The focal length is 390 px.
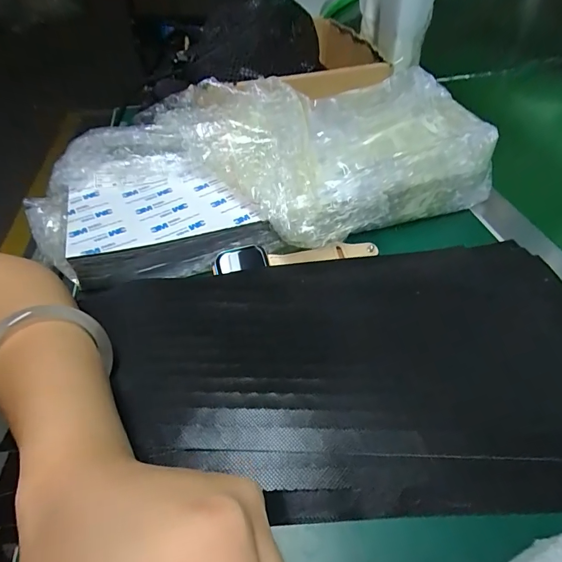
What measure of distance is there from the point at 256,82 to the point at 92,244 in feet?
0.661

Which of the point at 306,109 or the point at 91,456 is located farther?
the point at 306,109

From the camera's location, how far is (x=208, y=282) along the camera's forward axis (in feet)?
0.966

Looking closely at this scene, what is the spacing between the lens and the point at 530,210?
0.822m

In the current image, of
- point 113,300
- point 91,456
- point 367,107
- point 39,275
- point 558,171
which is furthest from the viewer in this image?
point 558,171

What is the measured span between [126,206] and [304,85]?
7.96 inches

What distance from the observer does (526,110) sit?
748 millimetres

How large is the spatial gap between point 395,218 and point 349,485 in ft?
0.699

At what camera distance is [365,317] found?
327 mm

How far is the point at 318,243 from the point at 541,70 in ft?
2.267

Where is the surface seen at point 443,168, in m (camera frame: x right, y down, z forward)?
(0.129, -0.089, 0.308)

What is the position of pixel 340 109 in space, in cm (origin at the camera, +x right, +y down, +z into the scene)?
(5.6, -16.0, 36.3)

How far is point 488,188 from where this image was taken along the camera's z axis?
353 mm

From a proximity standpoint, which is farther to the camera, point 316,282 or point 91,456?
point 316,282

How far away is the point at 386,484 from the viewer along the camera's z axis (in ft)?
0.639

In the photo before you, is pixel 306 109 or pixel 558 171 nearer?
pixel 306 109

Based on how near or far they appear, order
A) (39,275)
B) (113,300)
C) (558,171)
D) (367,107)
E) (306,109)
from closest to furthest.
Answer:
(39,275) < (113,300) < (306,109) < (367,107) < (558,171)

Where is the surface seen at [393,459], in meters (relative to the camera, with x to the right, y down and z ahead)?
(0.058, 0.092, 0.200)

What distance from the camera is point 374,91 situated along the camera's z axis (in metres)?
0.378

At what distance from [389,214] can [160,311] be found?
0.201m

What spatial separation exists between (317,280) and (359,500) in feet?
0.526

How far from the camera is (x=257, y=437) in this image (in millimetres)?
207

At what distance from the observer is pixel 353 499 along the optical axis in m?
0.192
